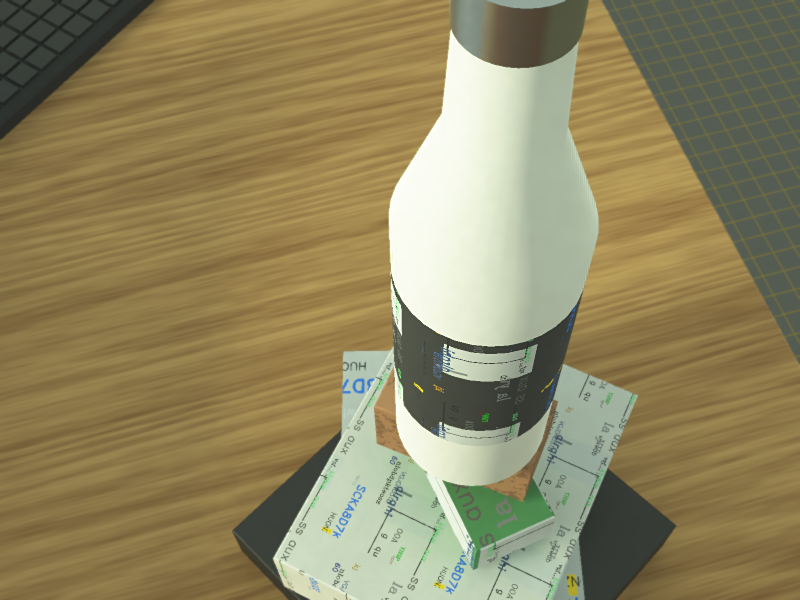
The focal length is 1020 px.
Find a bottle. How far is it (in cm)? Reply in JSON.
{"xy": [491, 243], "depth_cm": 26.4}
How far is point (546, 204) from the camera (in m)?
0.26
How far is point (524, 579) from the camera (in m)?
0.44
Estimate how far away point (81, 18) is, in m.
0.75
